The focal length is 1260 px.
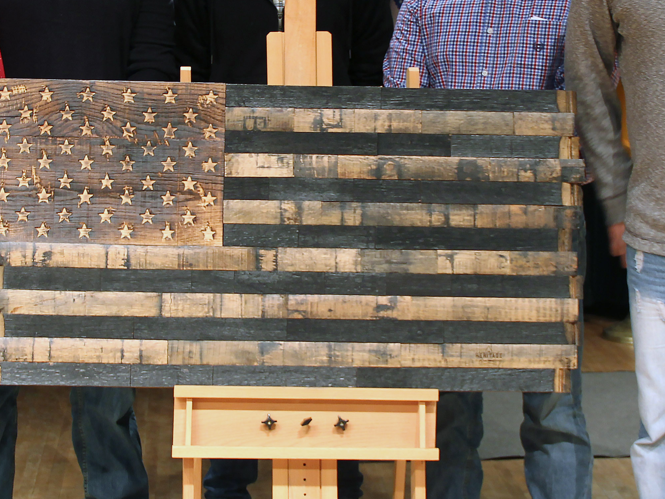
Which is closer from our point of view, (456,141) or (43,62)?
(456,141)

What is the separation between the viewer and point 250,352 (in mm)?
2147

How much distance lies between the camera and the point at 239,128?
2175mm

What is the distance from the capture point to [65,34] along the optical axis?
275 centimetres

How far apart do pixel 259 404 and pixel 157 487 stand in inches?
53.4

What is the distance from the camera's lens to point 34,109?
2.16 metres

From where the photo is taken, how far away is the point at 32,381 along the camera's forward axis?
84.7 inches

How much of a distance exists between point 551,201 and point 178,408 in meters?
0.74

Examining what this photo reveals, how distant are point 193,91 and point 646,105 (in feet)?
2.80

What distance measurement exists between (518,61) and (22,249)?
1.17 metres

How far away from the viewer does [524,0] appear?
8.95 feet

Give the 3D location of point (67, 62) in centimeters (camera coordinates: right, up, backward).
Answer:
(-58, 41, -275)

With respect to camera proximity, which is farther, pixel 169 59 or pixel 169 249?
pixel 169 59

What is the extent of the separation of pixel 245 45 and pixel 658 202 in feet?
3.48

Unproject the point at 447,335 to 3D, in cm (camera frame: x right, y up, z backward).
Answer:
(20, -15, -216)

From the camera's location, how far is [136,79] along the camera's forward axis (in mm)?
2760

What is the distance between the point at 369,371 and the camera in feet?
7.11

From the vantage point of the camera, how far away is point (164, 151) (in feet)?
7.10

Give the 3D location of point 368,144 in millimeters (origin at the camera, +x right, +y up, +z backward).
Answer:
(62, 182, -2183)

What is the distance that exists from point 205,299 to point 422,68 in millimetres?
969
